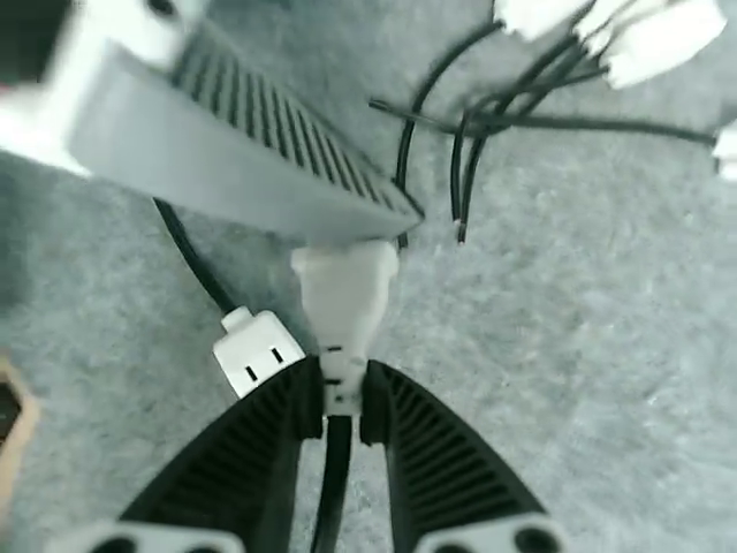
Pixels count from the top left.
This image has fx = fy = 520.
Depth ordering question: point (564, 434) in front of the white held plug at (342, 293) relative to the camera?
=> Nope
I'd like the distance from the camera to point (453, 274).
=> 24.1 centimeters from the camera.
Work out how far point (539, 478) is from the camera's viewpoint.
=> Looks like 22.9 centimeters.
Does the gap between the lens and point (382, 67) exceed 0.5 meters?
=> Nope
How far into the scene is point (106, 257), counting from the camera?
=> The depth is 22.2 centimeters.
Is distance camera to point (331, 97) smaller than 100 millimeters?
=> Nope
